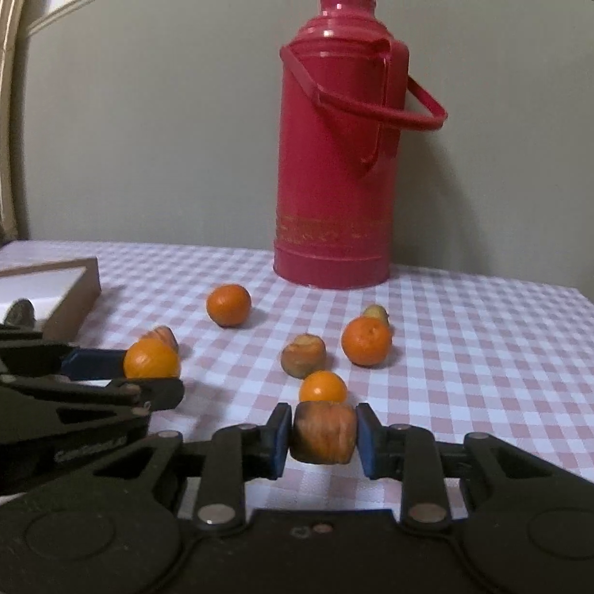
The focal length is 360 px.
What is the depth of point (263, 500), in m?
0.166
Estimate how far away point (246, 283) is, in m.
0.414
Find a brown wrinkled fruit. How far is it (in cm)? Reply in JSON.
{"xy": [322, 437], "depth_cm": 12.5}
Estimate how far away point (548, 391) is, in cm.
25.4
